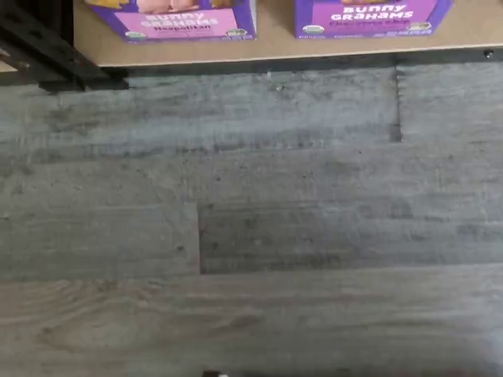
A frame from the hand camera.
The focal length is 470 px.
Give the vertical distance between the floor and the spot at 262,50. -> 6.9 centimetres
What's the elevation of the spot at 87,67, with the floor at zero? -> 7.3 centimetres
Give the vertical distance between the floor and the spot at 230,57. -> 6.8 centimetres
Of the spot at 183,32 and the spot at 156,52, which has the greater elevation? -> The spot at 183,32
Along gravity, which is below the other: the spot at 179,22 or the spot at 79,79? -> The spot at 79,79
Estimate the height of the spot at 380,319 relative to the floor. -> 0.0 centimetres
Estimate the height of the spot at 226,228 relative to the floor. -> 0.0 centimetres
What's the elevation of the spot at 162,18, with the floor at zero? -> 14.2 centimetres
